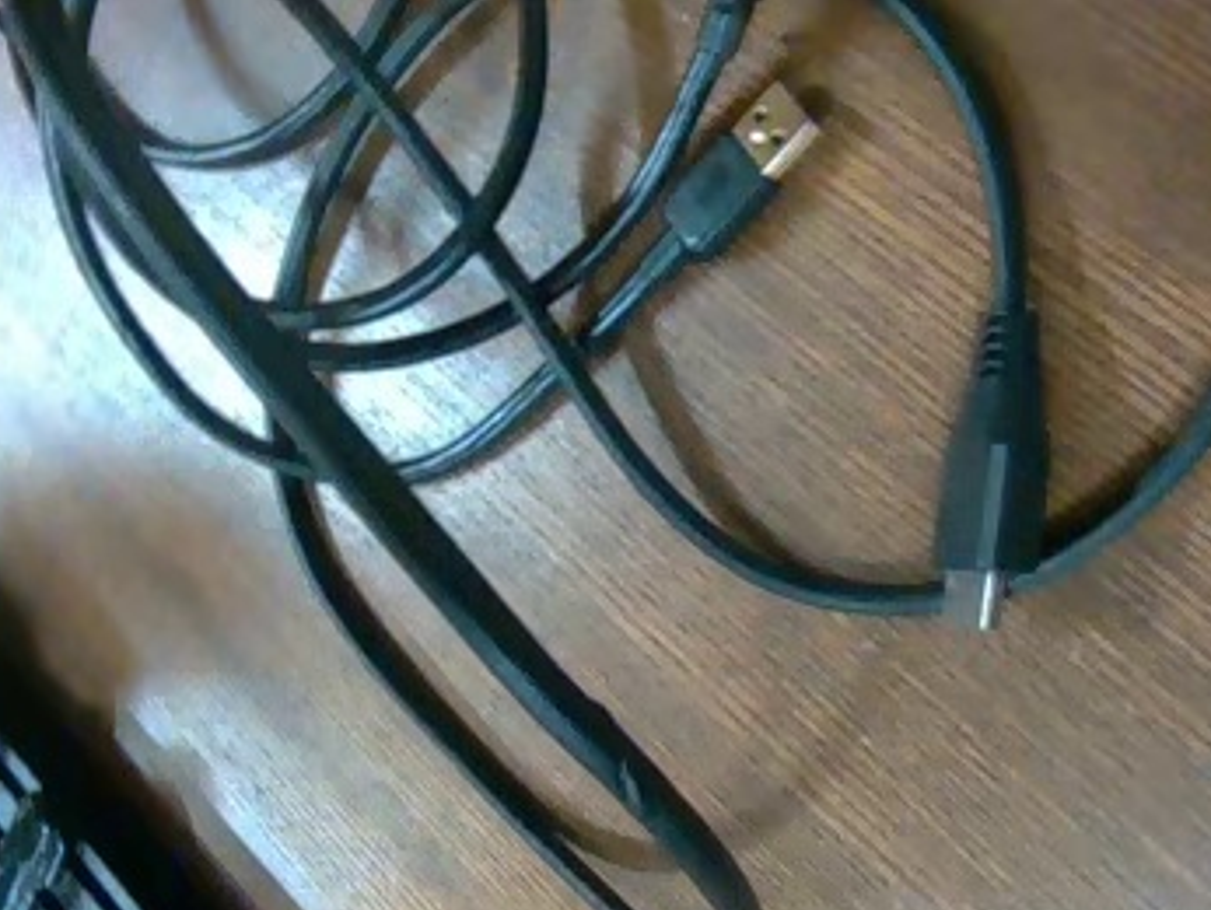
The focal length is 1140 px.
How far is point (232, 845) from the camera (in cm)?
31.1
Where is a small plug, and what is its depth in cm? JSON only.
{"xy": [999, 449], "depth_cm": 18.1}
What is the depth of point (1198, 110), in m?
0.172
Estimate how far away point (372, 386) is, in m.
0.262
